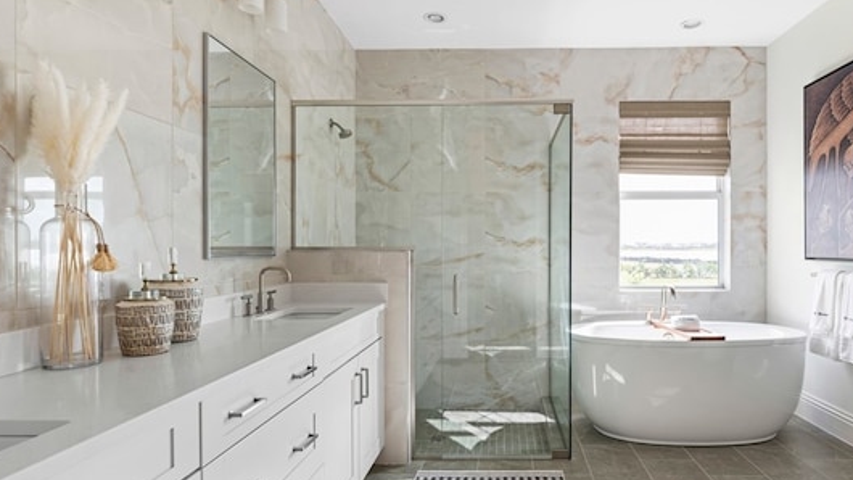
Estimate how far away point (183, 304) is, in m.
1.79
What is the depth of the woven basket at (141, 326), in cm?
154.9
